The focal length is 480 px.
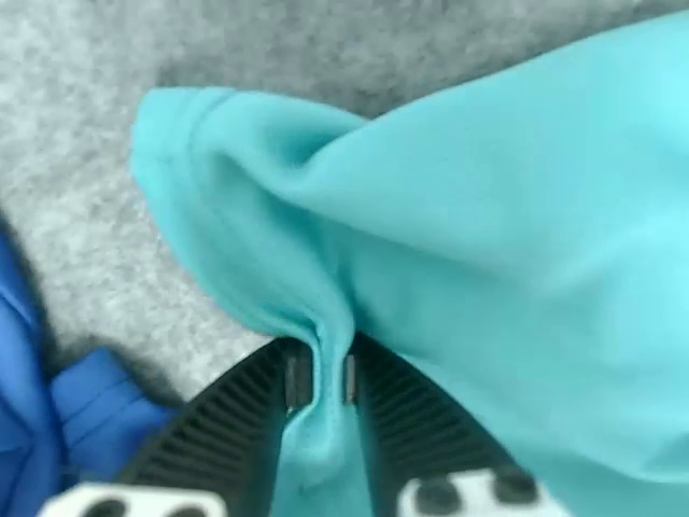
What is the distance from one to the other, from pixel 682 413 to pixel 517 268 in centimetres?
5.4

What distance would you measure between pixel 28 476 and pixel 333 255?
3.67 inches

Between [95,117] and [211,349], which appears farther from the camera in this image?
[211,349]

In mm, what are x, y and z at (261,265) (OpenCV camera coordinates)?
(-18, 1, 107)

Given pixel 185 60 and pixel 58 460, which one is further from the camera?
pixel 58 460

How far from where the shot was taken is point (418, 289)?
113mm

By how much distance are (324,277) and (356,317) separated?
0.56 inches

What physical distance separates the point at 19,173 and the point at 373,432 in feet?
0.310

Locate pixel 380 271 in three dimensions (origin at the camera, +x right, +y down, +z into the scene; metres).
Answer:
(0.009, 0.003, 0.112)

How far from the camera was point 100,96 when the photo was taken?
102mm

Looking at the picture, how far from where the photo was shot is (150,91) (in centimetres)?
10.2

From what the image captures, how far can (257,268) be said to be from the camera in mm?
108

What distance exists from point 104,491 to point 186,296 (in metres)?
0.053

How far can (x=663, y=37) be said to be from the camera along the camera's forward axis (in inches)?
3.58

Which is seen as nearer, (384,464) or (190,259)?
(384,464)

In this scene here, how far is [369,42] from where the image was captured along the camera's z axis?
3.87 inches

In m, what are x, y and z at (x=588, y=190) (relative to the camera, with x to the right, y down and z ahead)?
(0.051, -0.014, 0.100)

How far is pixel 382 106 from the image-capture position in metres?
0.102

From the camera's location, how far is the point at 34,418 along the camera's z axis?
0.118 metres

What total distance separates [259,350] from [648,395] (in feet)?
0.301

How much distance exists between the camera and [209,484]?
82 mm
